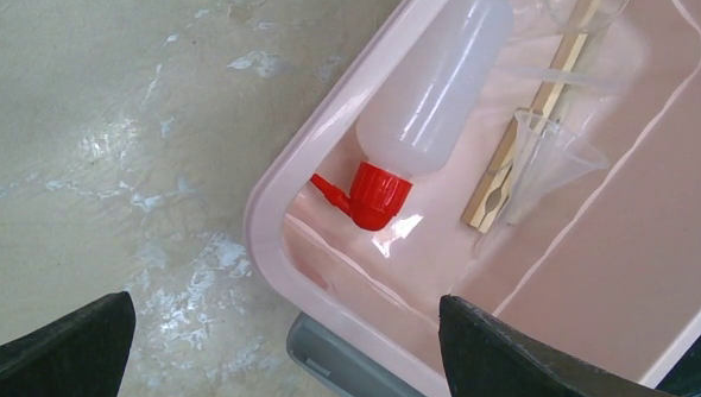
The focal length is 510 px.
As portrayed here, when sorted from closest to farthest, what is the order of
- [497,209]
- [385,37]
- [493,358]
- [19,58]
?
[493,358]
[385,37]
[19,58]
[497,209]

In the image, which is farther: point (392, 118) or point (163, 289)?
point (163, 289)

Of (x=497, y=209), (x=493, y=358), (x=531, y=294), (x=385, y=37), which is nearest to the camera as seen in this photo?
(x=493, y=358)

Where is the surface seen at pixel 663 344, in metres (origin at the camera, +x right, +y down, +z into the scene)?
(0.154, 0.072, 0.261)

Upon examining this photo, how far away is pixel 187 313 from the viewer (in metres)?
0.33

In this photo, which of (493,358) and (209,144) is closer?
(493,358)

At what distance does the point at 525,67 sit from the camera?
36.7cm

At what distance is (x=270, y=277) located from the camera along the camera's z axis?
0.19 m

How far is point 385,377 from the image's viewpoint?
0.23 meters

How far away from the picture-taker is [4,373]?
0.08 m

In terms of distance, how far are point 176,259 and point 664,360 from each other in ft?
0.91

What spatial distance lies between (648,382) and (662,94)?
208mm

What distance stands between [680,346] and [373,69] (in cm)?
20.5

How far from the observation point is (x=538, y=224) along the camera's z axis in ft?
1.22

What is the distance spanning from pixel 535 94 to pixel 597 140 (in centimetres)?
6.0

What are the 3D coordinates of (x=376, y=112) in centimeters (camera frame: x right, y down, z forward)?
(1.4, -5.0, 30.6)

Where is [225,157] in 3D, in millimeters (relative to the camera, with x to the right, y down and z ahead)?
(-80, -26, 321)

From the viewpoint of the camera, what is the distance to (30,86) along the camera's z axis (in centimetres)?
28.1

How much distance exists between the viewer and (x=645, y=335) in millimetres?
271

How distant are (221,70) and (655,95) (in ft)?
0.98

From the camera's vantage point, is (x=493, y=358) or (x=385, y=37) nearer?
(x=493, y=358)

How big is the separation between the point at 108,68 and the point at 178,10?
0.05 meters

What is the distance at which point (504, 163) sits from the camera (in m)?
0.37
